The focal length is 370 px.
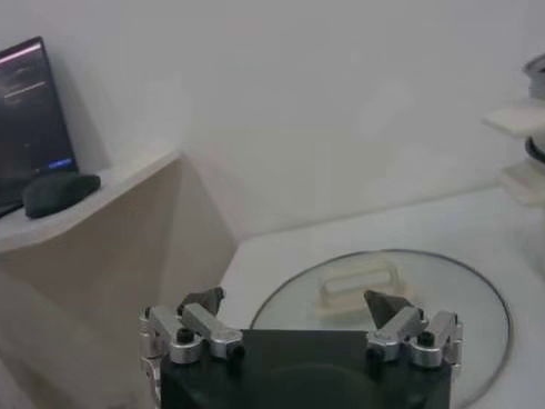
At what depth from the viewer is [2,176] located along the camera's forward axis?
698 millimetres

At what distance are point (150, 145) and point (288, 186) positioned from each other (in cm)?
26.8

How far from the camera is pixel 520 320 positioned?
1.115 feet

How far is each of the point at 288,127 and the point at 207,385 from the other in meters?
0.538

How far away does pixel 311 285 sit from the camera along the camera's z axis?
19.25 inches

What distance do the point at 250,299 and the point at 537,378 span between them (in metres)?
0.330

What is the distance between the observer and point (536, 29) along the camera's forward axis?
501 mm

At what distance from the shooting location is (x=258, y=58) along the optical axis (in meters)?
0.594

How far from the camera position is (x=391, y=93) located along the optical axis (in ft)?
1.895

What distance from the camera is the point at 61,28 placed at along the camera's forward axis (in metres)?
0.636

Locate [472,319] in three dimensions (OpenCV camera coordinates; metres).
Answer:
(0.200, 0.114, 0.356)

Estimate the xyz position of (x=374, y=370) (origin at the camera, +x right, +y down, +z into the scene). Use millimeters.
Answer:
(39, 62, 136)

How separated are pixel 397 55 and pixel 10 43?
67.7 centimetres

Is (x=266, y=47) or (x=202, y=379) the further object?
(x=266, y=47)

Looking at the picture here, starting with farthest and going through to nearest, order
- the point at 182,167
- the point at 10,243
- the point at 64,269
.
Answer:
the point at 64,269, the point at 182,167, the point at 10,243

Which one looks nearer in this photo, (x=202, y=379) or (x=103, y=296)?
(x=202, y=379)

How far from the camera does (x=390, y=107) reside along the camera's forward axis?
585 mm

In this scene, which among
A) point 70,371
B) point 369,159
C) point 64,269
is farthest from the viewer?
point 70,371

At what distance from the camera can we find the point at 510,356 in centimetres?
30.9

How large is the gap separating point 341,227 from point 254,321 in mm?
254

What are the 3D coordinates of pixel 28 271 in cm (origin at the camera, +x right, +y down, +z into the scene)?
(-56.2, 15.4, 84.7)

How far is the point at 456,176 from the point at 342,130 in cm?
20.8

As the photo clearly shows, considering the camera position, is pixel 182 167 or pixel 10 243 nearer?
pixel 10 243
